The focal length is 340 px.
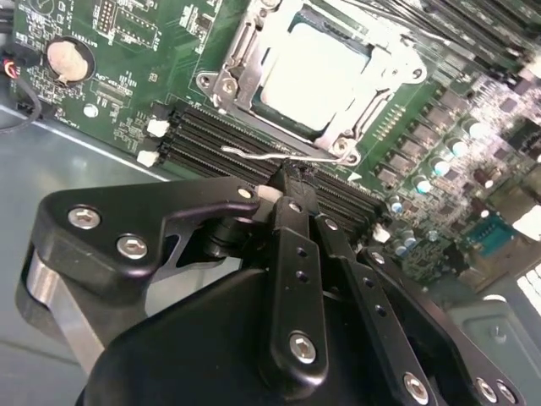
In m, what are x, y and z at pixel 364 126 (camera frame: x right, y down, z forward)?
(0.052, -0.041, 0.182)

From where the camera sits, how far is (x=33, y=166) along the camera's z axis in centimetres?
16.6

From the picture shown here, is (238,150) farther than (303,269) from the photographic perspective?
Yes

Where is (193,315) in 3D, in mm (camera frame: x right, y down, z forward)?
(-15, 23, 66)

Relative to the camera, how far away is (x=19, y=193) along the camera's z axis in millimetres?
162

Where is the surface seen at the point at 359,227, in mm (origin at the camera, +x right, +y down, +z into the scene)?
(60, 17, 222)

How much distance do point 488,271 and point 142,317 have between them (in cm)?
22.3

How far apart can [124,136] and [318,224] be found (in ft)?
0.448

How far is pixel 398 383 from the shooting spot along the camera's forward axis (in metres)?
0.063

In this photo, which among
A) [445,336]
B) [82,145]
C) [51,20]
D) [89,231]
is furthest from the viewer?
[82,145]

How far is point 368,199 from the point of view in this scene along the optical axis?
0.213m

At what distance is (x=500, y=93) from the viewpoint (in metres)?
0.173

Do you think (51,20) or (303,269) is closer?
(303,269)

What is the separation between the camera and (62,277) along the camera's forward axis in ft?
0.221

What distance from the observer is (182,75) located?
0.578 ft

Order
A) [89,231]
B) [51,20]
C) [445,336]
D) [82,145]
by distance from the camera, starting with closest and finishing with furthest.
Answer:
1. [89,231]
2. [445,336]
3. [51,20]
4. [82,145]

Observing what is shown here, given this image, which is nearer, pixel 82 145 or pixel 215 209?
pixel 215 209

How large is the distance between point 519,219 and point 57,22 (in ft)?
0.863

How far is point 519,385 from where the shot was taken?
160 mm

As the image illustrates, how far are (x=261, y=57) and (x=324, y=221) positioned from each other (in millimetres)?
89

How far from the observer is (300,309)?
71 mm

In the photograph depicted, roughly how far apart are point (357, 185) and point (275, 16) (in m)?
0.107

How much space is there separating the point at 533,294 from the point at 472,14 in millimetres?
152
